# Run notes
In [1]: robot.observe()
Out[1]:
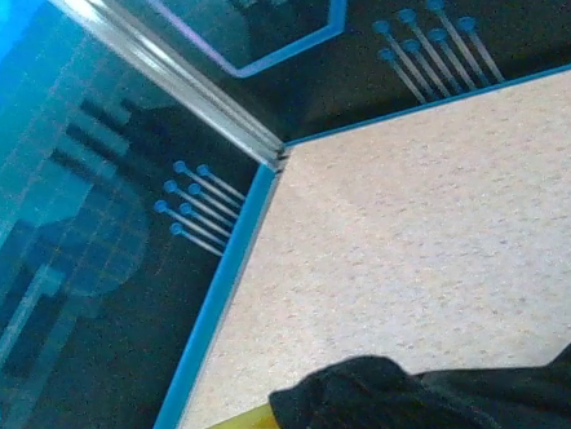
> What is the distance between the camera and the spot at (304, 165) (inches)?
around 31.7 inches
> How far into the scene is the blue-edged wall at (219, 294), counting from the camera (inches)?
around 31.7 inches
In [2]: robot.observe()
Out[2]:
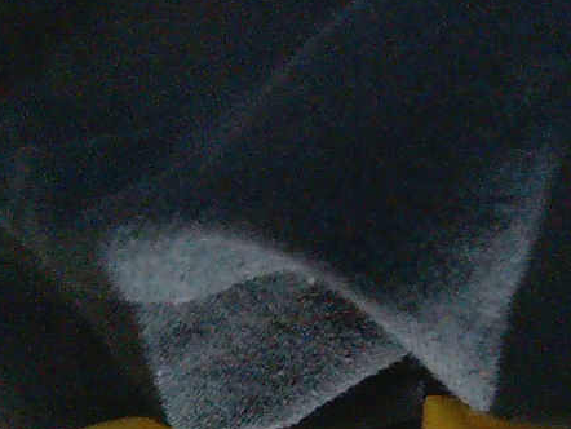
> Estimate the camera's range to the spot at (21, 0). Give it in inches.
around 3.8 inches
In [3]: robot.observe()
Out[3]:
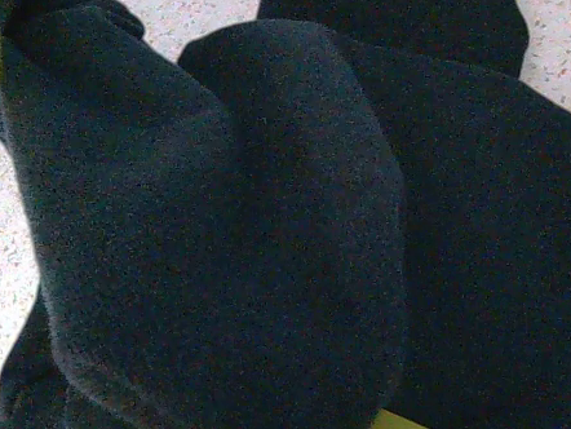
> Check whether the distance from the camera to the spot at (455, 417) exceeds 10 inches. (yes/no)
no
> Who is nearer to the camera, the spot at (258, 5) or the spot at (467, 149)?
the spot at (467, 149)
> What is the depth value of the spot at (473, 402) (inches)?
around 6.3 inches
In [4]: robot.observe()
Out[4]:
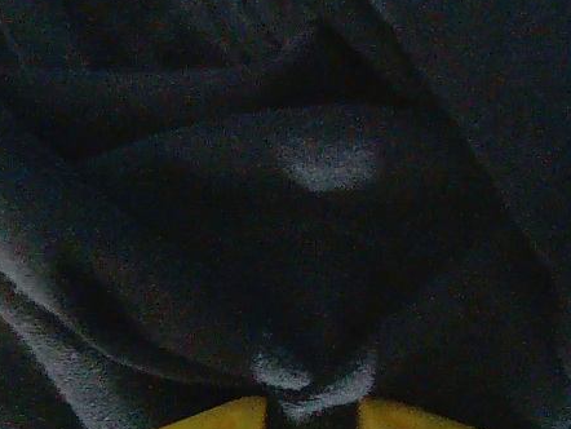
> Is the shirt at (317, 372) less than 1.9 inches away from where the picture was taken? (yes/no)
no
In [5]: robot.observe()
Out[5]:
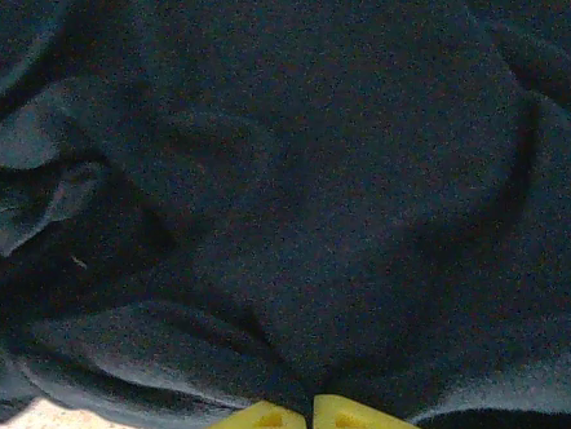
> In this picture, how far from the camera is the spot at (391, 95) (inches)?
around 7.7 inches
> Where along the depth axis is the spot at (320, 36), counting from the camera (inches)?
around 8.5 inches
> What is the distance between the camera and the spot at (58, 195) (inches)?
around 9.3 inches
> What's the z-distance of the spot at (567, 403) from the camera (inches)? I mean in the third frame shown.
around 6.2 inches
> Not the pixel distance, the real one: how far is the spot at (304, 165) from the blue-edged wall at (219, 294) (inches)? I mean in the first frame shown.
around 9.6 inches
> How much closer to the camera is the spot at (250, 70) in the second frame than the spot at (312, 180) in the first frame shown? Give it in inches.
26.7 inches
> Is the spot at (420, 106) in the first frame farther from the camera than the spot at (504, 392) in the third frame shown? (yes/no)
yes
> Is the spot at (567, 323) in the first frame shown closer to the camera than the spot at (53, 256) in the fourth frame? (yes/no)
no
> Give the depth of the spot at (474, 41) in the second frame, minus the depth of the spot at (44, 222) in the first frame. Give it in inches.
-23.9 inches
